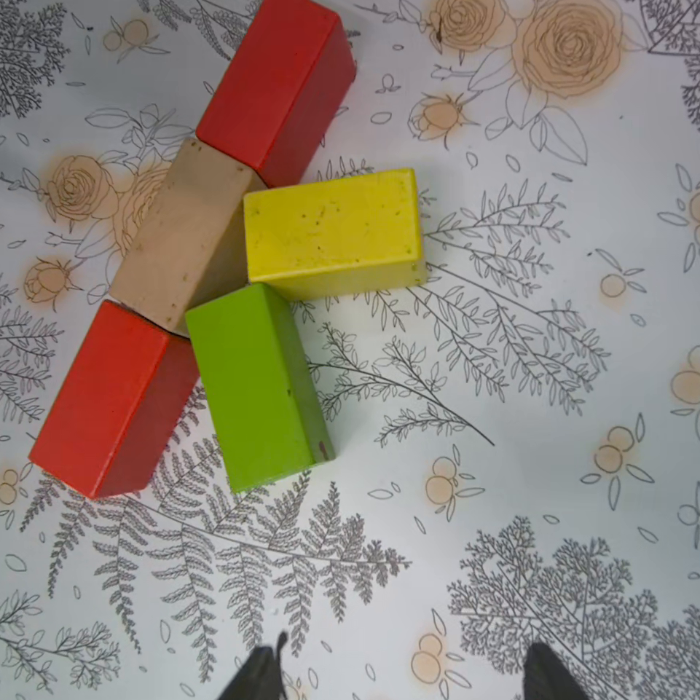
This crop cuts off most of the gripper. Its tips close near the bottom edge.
Measured left/right from the fingertips, the green block sits 1.9 inches to the left.
The depth of the green block is 6.5 inches.
